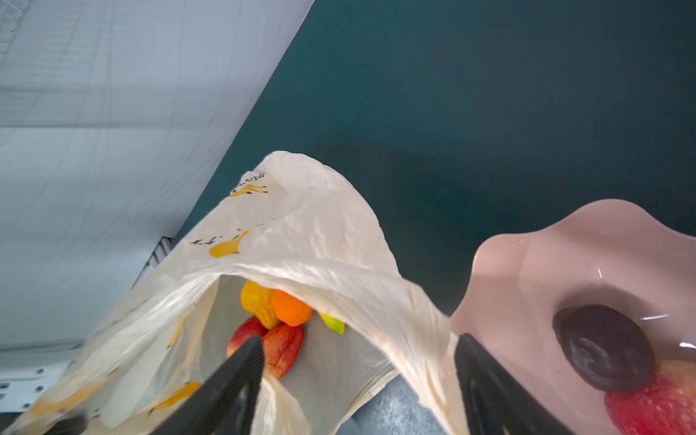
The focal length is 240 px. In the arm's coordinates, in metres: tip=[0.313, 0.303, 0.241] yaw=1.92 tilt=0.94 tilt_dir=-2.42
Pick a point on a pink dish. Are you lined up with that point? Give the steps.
Pink dish: at (607, 257)
Spot straight below the gripper: (389, 345)
Error right in the image ≈ 0.157 m
Error up in the image ≈ 0.062 m
Image right, in the arm's axes = (cos(yaw), sin(yaw)) = (cos(1.92), sin(1.92)) = (-0.342, 0.940)
Image up, in the arm's axes = (-sin(yaw), cos(yaw)) = (-0.940, -0.342)
Move = error right × image right + error up × image up = 0.157 × (-0.342, 0.940) + 0.062 × (-0.940, -0.342) = (-0.112, 0.126) m
Goal = tip + move = (0.313, 0.303) + (-0.112, 0.126) = (0.201, 0.429) m
Distance to move = √((-0.112)² + 0.126²) = 0.169 m
Lined up (within 0.02 m)? 0.169 ≥ 0.02, so no
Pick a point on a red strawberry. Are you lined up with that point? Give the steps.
Red strawberry: at (250, 325)
Spot straight below the gripper: (389, 345)
Error right in the image ≈ -0.281 m
Error up in the image ≈ 0.006 m
Image right, in the arm's axes = (cos(yaw), sin(yaw)) = (cos(1.92), sin(1.92)) = (-0.342, 0.940)
Image up, in the arm's axes = (-sin(yaw), cos(yaw)) = (-0.940, -0.342)
Move = error right × image right + error up × image up = -0.281 × (-0.342, 0.940) + 0.006 × (-0.940, -0.342) = (0.090, -0.266) m
Goal = tip + move = (0.313, 0.303) + (0.090, -0.266) = (0.403, 0.037) m
Distance to move = √(0.090² + (-0.266)²) = 0.281 m
Lined up (within 0.02 m)? 0.281 ≥ 0.02, so no
